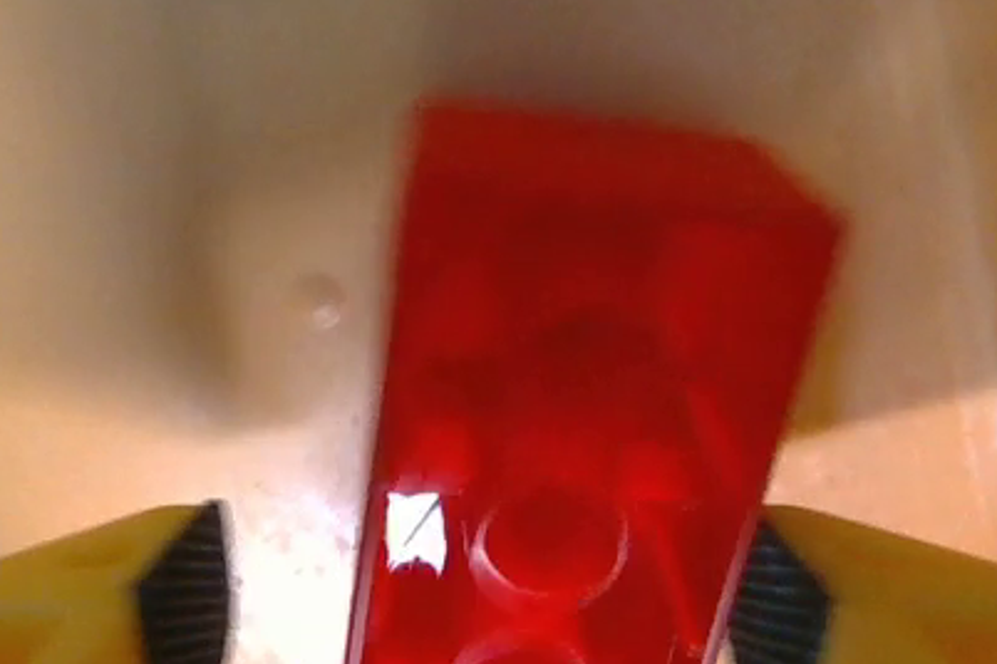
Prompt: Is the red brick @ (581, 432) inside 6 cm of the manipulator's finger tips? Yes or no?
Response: Yes.

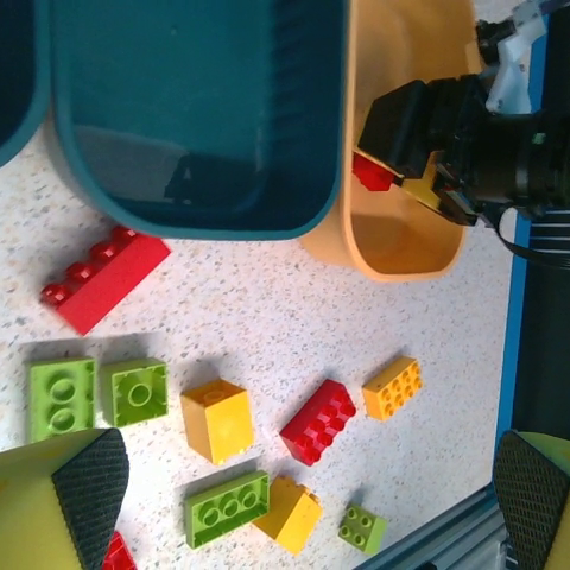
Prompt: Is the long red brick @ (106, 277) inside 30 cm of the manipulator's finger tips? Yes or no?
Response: Yes.

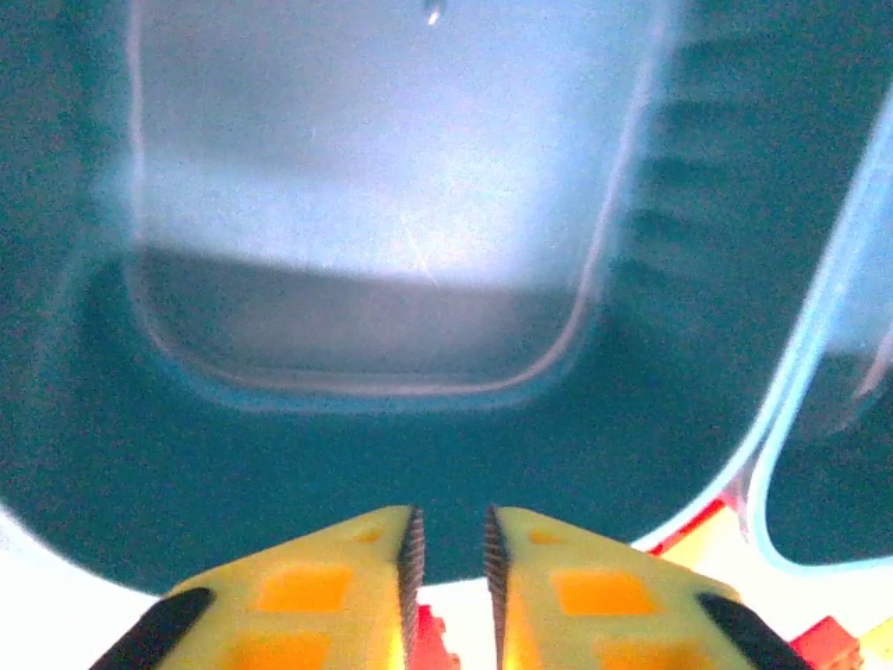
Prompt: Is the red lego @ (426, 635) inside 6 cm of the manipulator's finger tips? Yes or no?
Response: No.

